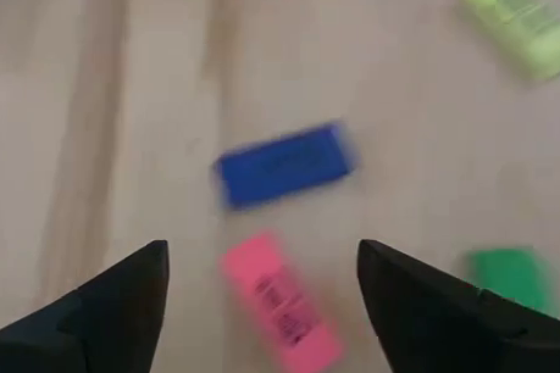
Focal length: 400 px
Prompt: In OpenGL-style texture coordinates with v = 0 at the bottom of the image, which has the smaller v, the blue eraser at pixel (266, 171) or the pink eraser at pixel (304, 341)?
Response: The pink eraser.

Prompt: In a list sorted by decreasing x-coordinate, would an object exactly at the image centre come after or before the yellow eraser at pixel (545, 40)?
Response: After.

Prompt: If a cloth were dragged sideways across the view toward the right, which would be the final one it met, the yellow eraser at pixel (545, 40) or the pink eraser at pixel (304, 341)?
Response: The yellow eraser.

